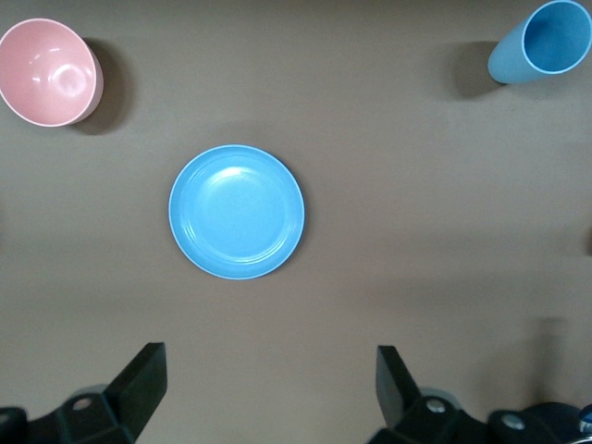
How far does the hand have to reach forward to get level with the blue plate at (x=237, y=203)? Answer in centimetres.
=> 37.9 cm
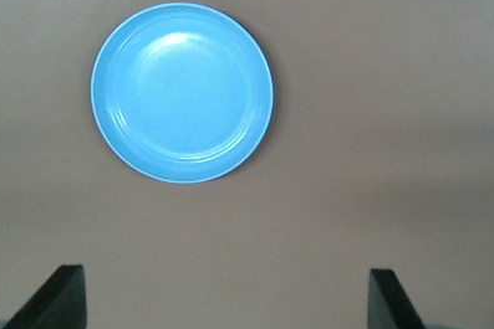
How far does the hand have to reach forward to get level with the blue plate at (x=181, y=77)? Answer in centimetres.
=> 38.0 cm
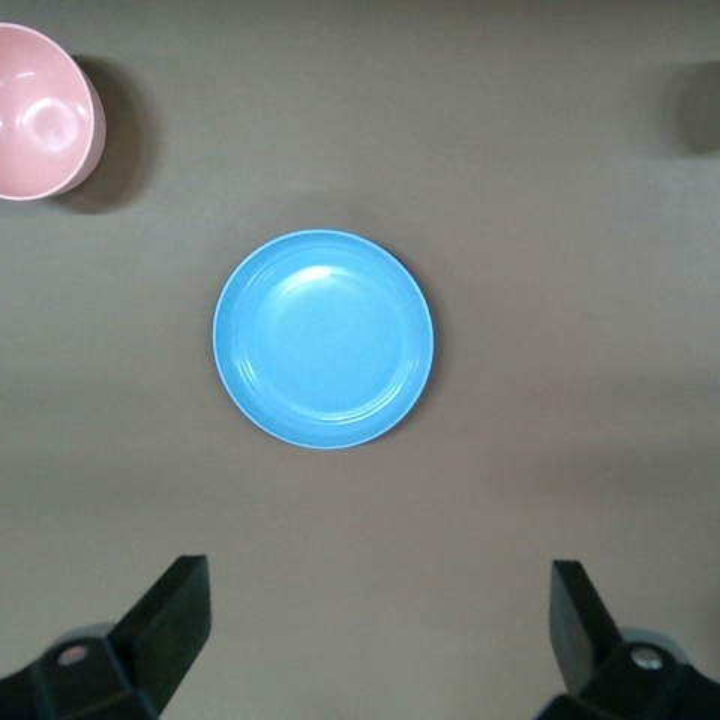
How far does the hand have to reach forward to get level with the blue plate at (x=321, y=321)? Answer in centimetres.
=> 37.8 cm
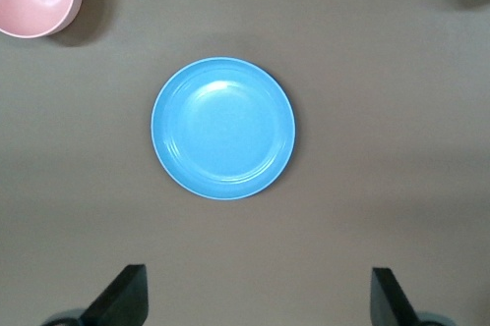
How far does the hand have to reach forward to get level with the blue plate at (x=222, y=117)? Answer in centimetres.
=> 38.0 cm
